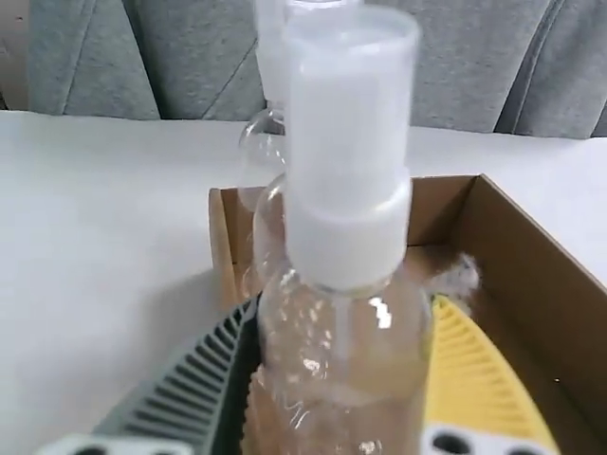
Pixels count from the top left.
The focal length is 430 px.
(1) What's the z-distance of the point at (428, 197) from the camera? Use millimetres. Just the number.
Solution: 260
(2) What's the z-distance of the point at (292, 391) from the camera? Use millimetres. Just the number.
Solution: 97
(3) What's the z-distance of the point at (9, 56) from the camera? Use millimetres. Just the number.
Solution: 933
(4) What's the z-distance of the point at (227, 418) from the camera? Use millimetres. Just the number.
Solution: 83
